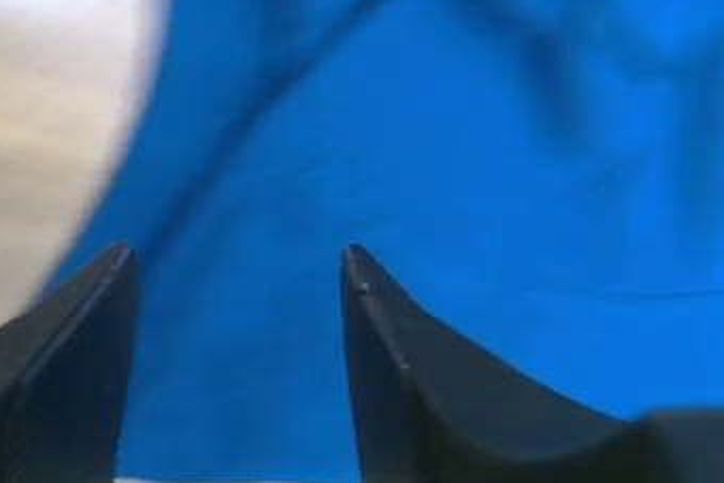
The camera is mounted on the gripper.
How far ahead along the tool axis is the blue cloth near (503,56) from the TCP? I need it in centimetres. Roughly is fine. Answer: around 10 centimetres
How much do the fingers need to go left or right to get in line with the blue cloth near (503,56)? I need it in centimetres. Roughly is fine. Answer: right by 8 centimetres
